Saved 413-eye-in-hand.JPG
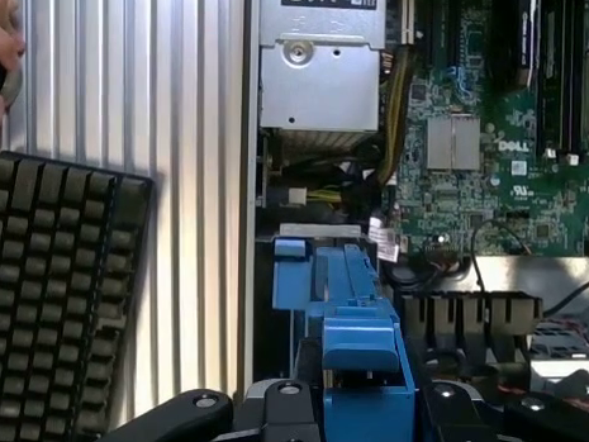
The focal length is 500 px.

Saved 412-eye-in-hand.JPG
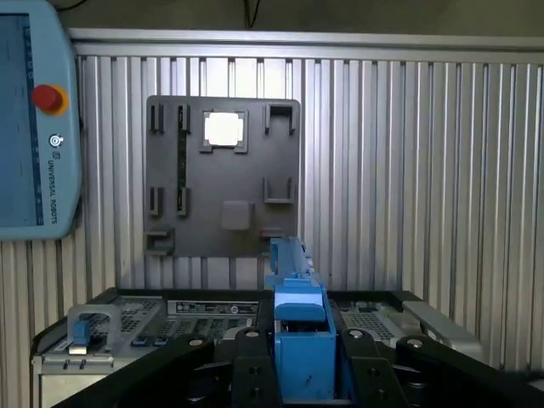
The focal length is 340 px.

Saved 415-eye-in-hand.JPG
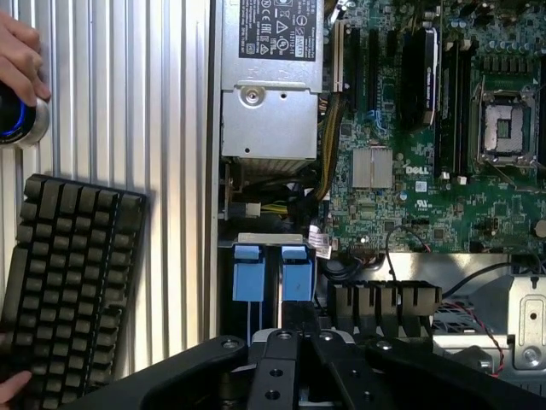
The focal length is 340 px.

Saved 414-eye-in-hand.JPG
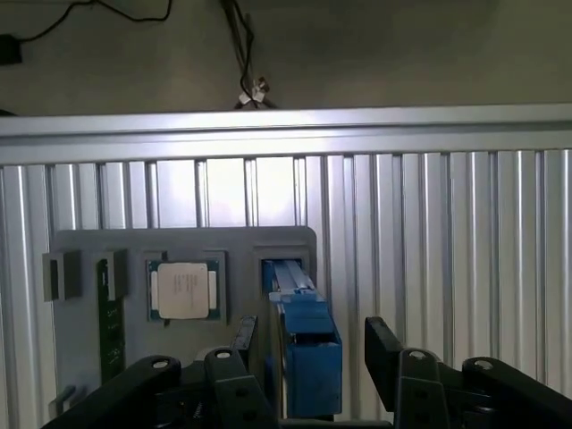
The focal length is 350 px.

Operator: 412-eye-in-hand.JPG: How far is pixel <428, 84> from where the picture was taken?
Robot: Roughly 46.8 cm.
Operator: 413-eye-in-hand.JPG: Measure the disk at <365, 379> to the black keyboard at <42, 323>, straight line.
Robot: Just about 35.6 cm.
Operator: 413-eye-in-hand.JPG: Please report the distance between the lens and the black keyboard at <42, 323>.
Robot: It's roughly 40.5 cm from the lens.
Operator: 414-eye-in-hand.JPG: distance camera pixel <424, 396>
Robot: 8.2 cm.
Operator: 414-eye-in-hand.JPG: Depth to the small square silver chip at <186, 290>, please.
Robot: Roughly 25.8 cm from the viewpoint.
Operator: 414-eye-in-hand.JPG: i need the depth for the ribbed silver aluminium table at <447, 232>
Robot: Maybe 28.7 cm.
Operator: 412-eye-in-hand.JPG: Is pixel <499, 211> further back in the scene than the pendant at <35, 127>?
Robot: Yes.
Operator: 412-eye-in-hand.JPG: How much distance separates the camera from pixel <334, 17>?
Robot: 124.7 cm.
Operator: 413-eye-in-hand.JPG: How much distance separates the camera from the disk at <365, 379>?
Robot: I'd say 12.6 cm.
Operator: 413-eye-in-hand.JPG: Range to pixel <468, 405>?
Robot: 10.6 cm.
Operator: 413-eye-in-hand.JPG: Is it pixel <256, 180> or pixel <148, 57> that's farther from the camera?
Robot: Probably pixel <148, 57>.
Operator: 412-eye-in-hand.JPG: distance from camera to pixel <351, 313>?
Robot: It's about 41.8 cm away.
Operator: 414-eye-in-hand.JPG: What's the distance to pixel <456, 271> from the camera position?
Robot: Close to 28.8 cm.
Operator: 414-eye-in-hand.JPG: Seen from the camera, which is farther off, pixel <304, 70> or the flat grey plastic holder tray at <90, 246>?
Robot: It would be pixel <304, 70>.
